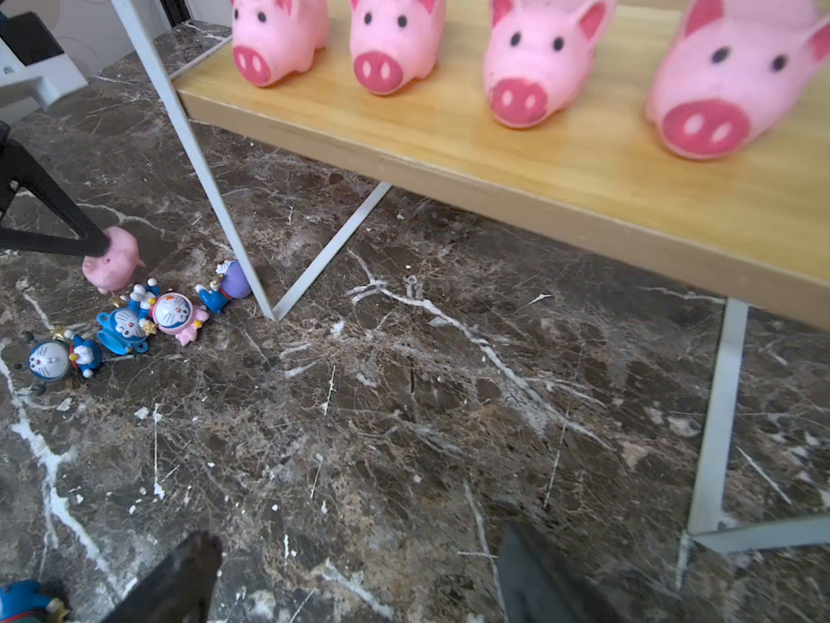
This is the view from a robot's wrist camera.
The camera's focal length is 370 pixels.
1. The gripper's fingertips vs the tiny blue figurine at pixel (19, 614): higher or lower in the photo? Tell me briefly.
In the photo, the gripper's fingertips appear higher than the tiny blue figurine at pixel (19, 614).
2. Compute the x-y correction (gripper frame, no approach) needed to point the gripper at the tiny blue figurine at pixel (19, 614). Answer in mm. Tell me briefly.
It's 177 millimetres left and 119 millimetres down.
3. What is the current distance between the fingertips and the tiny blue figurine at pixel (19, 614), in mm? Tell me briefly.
The gap is 218 millimetres.
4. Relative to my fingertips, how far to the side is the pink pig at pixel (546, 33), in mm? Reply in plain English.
49 millimetres right to line up with the pink pig at pixel (546, 33).
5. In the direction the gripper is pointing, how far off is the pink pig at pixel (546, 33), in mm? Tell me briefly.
About 61 millimetres, forward only.
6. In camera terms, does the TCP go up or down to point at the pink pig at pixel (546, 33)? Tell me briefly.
Go up.
